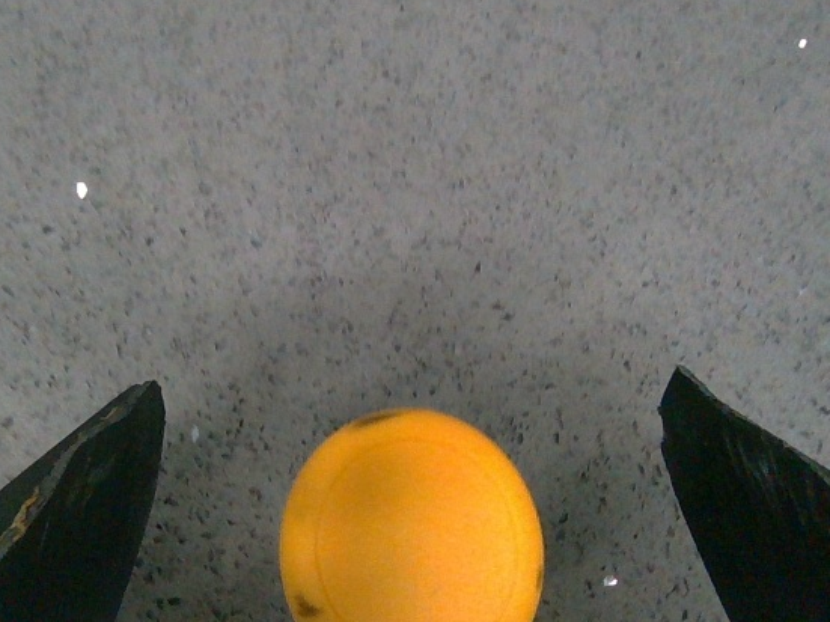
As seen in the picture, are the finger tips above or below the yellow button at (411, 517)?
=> above
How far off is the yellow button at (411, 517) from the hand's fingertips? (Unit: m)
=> 0.025 metres
